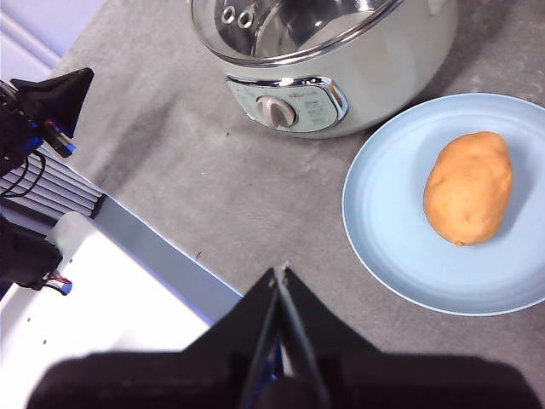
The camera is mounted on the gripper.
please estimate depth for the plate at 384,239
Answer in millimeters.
356mm, roughly.
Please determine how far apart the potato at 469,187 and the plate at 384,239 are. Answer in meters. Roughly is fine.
Close to 0.09m.
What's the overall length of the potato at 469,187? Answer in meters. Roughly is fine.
It's about 0.09m long.
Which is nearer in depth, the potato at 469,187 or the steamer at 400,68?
The nearer one is the potato.
